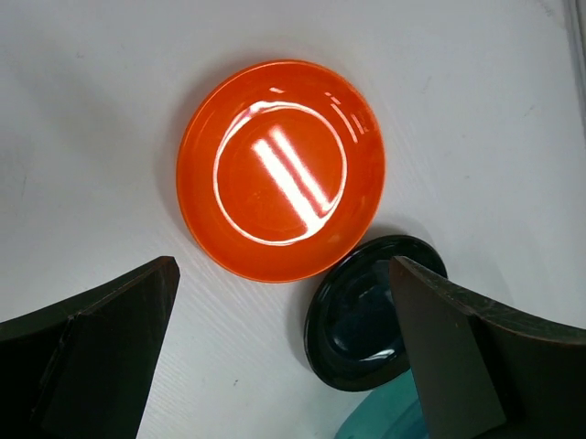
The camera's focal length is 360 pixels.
Query: What's the distance to the black plate at (354, 347) from the camera position, in millimeters? Tell me briefly.
Result: Depth: 321 mm.
Query: I need the distance between the fingertips and the orange plate at (281, 159). [millimeters] Tell me briefly.
Result: 117 mm from the fingertips.
Query: Looking at the image, is the black plate at (354, 347) situated on the gripper's left or right? Answer in a sentence.
Result: Pretty sure it's right.
